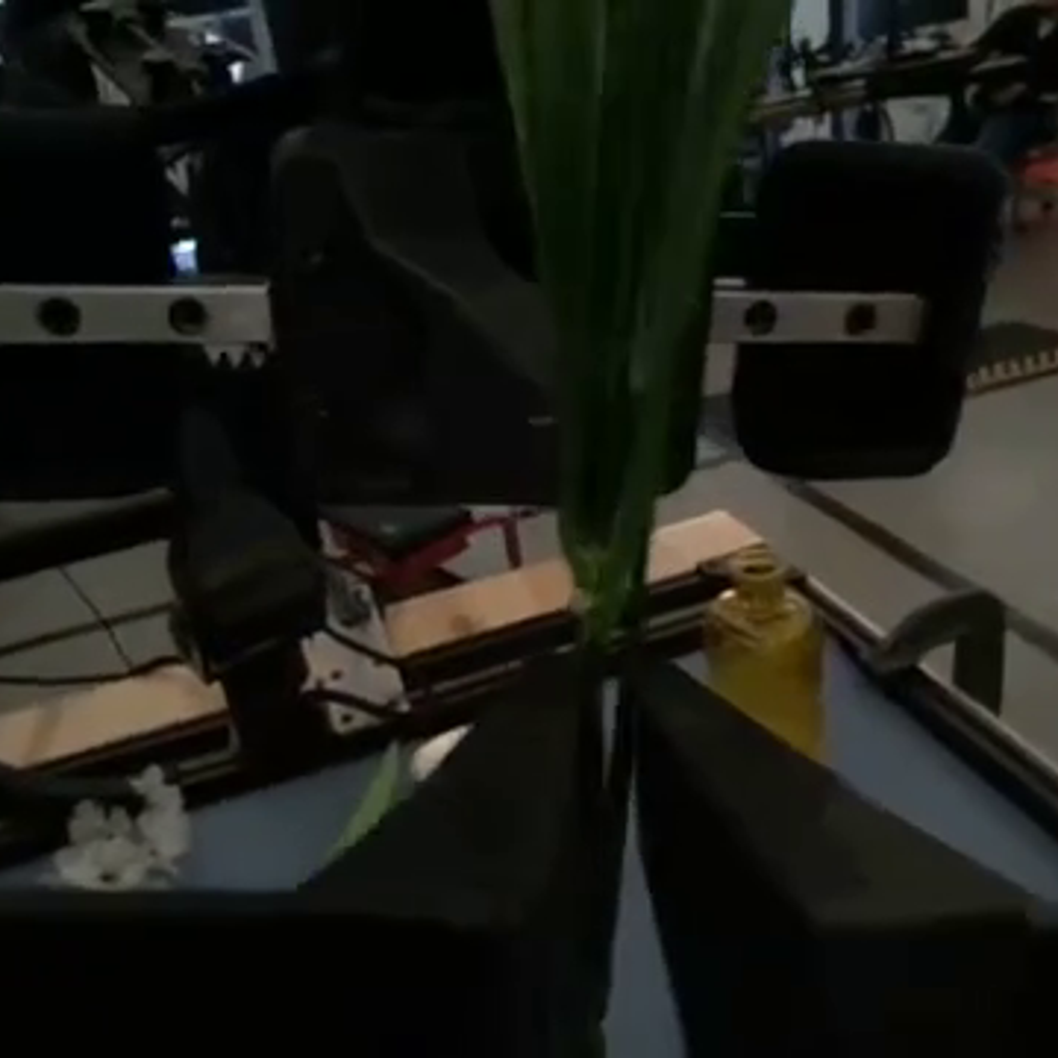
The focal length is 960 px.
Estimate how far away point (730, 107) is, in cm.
7.9
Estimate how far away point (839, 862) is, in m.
0.062
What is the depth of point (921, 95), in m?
4.071
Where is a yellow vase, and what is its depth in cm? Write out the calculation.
Pixel: (756, 653)
Edges: (706, 653), (821, 653)
Span in pixels = 821 − 706 = 115 px
Physical span ≈ 6.0 cm
Depth = focal length × physical span ÷ span in pixels = 960 × 6.0 ÷ 115 = 50.1 cm
